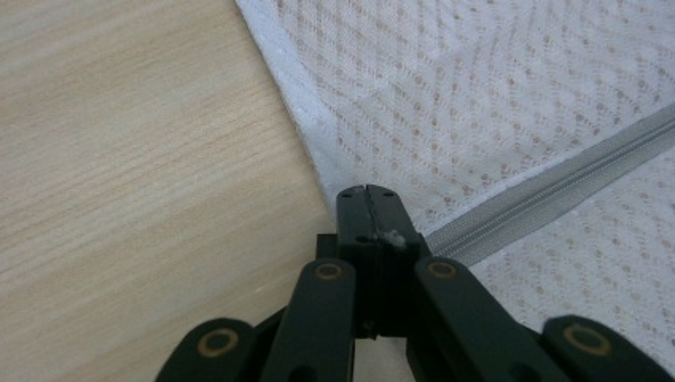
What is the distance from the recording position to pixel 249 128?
124mm

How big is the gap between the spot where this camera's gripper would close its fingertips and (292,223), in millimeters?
29

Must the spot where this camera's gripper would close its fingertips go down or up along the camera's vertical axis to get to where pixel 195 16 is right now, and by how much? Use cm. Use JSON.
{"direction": "up", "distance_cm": 7.0}

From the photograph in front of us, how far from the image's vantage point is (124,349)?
11.4 cm

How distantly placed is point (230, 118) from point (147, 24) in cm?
4.3

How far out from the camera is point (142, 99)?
119 millimetres

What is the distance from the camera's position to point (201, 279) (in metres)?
0.12

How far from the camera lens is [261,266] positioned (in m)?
0.12

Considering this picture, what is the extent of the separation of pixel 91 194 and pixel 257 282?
6.2 cm

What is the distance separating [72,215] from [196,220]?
4.0 cm

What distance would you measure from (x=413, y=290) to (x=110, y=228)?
100 millimetres

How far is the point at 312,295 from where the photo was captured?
6.5cm

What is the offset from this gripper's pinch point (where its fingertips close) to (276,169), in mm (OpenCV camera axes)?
(-32, -15, 12)

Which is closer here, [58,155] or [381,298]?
[381,298]

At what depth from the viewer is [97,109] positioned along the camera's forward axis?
0.381 ft

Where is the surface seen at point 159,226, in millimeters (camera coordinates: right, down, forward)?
(-60, 12, 115)

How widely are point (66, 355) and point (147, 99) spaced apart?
0.289ft

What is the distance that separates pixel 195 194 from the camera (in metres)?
0.12

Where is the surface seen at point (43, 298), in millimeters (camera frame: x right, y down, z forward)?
(-94, 34, 109)

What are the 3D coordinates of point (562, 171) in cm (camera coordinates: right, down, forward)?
(8.4, -0.8, 12.8)

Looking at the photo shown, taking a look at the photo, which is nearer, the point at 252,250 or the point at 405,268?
the point at 405,268

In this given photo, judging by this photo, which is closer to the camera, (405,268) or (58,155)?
(405,268)

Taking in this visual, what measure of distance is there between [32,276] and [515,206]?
0.16 m

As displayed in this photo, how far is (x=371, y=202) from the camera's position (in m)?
0.10

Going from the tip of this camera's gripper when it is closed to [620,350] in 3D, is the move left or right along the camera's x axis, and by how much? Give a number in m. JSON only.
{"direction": "right", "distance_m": 0.035}
